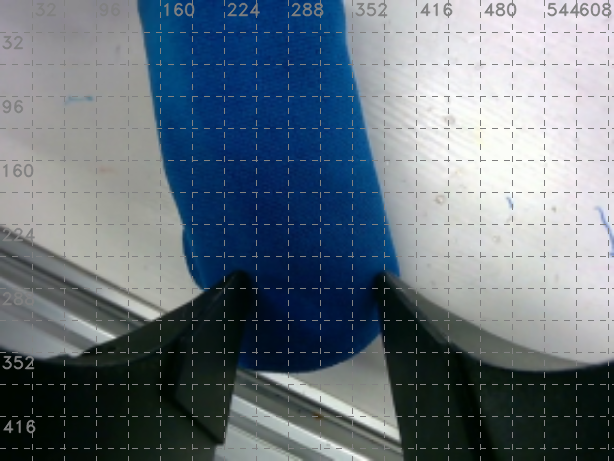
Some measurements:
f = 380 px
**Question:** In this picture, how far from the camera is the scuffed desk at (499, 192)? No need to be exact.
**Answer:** 17 centimetres

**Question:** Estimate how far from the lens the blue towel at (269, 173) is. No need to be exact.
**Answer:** 13 centimetres

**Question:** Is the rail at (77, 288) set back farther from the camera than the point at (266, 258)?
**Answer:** yes

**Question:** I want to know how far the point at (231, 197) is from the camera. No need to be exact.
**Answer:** 14 centimetres

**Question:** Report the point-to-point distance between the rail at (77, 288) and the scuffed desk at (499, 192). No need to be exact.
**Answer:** 22 centimetres

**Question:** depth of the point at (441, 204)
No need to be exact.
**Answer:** 17 centimetres

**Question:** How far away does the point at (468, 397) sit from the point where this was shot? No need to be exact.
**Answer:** 6 centimetres

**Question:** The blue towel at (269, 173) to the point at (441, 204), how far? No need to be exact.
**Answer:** 9 centimetres

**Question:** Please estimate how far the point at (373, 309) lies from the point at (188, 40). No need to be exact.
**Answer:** 12 centimetres

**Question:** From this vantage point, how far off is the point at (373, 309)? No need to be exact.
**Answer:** 15 centimetres

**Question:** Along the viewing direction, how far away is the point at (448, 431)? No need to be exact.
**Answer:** 7 centimetres

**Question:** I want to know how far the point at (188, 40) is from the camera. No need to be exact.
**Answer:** 13 centimetres

